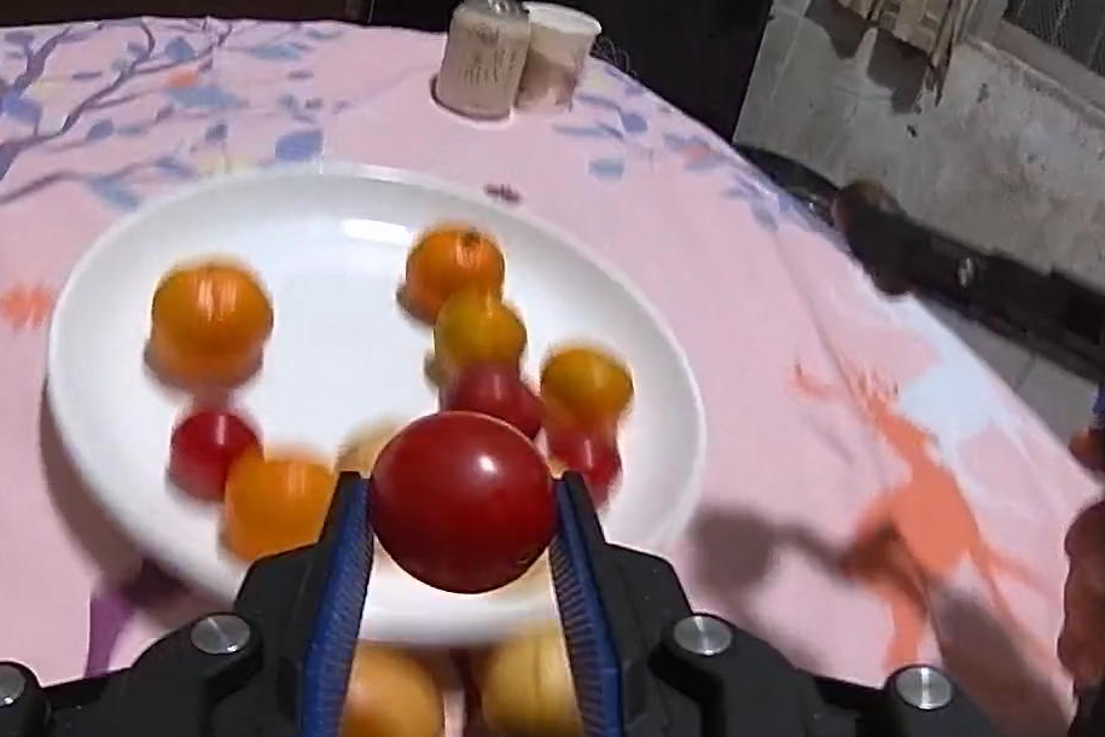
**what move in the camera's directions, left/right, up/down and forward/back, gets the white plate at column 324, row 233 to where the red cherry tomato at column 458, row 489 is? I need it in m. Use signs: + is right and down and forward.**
(+0.067, +0.066, -0.257)

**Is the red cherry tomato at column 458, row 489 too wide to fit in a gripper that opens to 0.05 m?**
No

